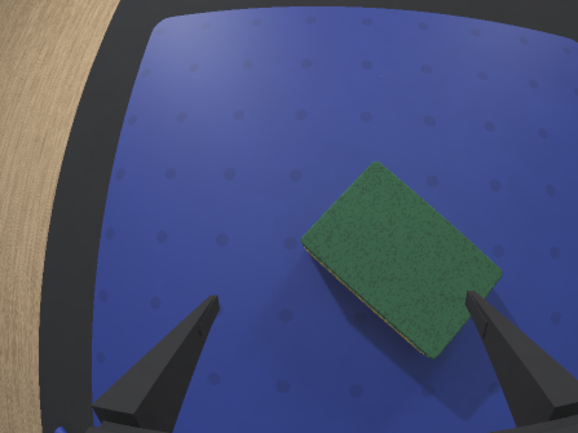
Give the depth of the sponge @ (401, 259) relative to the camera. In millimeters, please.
Approximately 213 mm.

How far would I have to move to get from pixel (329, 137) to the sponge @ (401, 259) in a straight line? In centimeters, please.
Straight line: 11.0 cm.

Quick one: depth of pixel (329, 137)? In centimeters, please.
Approximately 27.3 cm.

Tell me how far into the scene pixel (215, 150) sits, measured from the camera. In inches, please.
Pixel (215, 150) sits about 11.2 in away.

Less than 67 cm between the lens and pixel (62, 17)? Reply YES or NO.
NO

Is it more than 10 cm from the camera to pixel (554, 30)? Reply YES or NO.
YES

